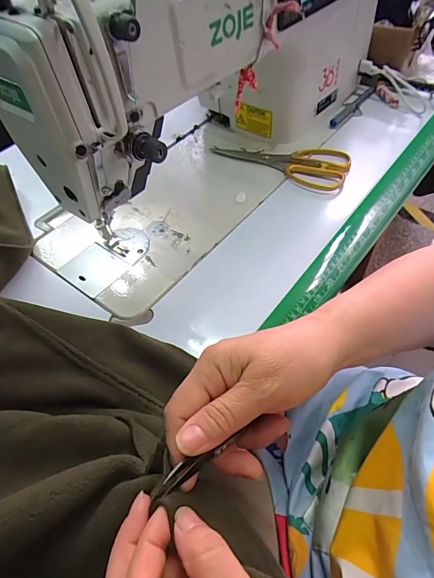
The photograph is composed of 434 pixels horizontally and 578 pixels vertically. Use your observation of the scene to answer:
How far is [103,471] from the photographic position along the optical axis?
223mm

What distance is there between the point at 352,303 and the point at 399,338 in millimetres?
59

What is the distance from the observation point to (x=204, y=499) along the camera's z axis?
20.9 cm

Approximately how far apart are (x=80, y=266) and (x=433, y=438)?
1.178 ft

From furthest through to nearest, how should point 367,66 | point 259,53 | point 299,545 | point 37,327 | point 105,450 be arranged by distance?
1. point 367,66
2. point 259,53
3. point 299,545
4. point 37,327
5. point 105,450

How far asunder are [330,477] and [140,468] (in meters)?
0.219

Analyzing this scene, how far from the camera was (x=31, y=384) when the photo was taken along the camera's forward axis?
270 mm

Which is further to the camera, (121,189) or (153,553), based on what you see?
(121,189)

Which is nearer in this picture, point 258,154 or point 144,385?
point 144,385

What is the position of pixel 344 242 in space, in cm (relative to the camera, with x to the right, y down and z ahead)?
(14.0, -5.0, 40.5)

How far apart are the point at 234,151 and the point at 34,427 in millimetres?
420

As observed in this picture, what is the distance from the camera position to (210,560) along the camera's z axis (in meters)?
0.169

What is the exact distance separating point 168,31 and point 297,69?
0.226 meters

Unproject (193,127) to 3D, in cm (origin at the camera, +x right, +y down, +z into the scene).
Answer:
(-3.4, -24.4, 57.5)

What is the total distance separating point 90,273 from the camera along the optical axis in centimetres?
40.5

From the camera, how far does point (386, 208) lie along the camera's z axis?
0.453 meters

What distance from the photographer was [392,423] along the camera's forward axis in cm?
29.4

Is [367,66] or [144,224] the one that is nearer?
[144,224]

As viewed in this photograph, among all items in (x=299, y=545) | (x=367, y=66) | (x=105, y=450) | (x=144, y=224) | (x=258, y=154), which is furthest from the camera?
(x=367, y=66)

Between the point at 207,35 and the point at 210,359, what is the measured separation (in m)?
0.279

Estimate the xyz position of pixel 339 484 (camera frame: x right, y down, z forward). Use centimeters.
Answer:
(11.8, 18.8, 35.1)

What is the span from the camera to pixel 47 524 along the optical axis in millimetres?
204

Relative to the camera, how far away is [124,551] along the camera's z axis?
187 mm
